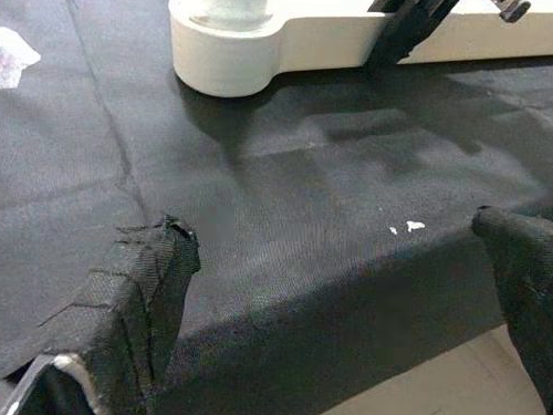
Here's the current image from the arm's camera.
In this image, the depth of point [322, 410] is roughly 21.3 cm.
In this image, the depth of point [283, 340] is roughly 16.8 cm.
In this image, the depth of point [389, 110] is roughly 24.8 cm.
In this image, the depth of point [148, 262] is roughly 8.1 cm.
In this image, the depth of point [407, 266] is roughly 18.2 cm.
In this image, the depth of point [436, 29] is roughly 26.8 cm.
